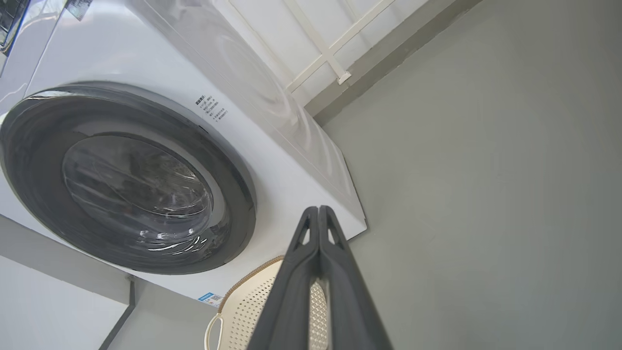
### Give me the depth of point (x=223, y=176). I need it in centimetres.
Approximately 39.8 centimeters.

